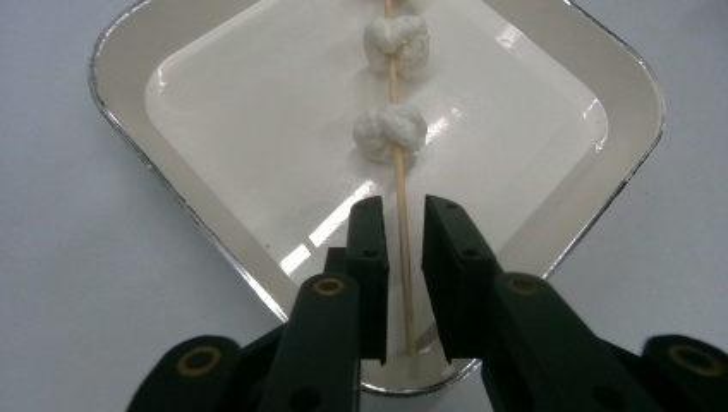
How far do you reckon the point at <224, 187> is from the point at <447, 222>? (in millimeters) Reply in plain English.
The point at <447, 222> lies at a distance from the point at <224, 187> of about 75 millimeters.
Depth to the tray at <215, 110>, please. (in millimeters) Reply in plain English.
In this image, the depth of the tray at <215, 110> is roughly 129 millimeters.
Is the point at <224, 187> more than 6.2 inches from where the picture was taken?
No.
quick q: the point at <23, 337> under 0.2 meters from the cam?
Yes.
